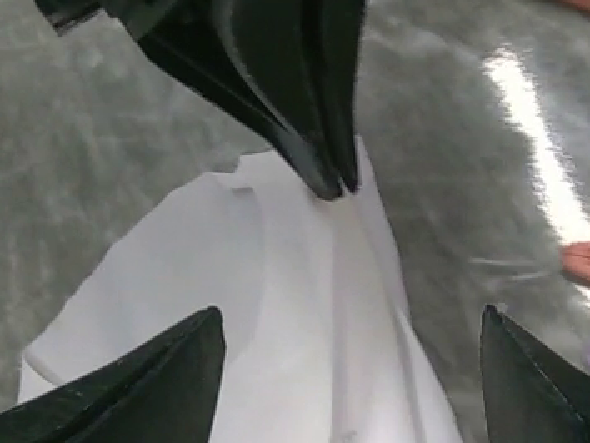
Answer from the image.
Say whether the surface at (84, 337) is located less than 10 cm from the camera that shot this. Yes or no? No.
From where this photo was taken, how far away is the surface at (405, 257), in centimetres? 26.5 cm.
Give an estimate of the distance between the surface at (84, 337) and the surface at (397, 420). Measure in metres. 0.154 m.
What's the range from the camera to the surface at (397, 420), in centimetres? 24.6 cm.
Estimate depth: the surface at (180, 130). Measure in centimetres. 32.4 cm.
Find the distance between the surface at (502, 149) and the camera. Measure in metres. 0.261 m.
